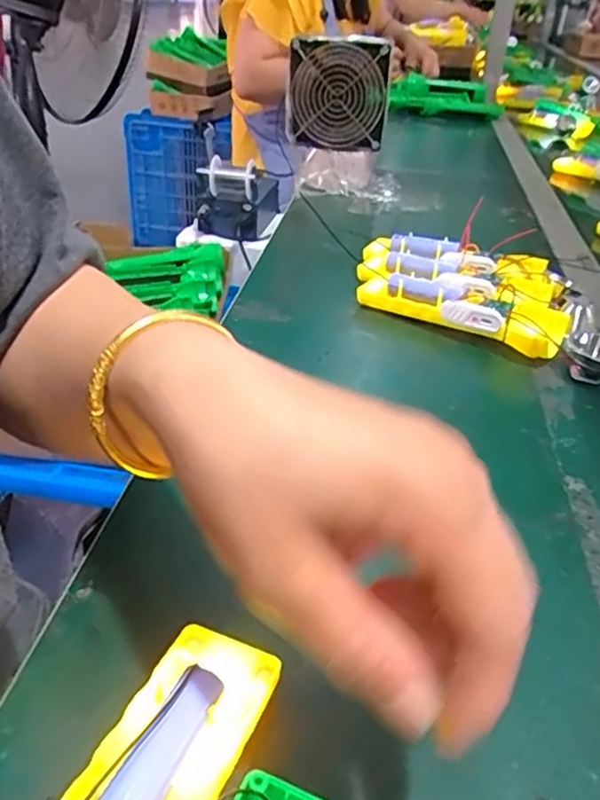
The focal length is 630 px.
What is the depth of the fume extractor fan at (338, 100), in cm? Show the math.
Edges: (338, 36), (338, 152)
Real span ≈ 14.3 cm
Span in the image = 152 - 36 = 116 px
Depth = focal length × real span / span in the image = 630 × 14.3 / 116 = 77.7 cm
